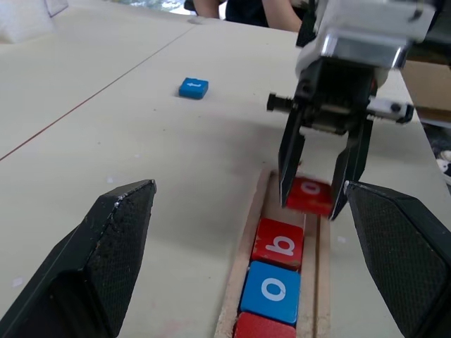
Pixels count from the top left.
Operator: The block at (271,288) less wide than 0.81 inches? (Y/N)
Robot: N
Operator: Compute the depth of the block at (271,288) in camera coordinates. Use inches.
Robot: 6.3
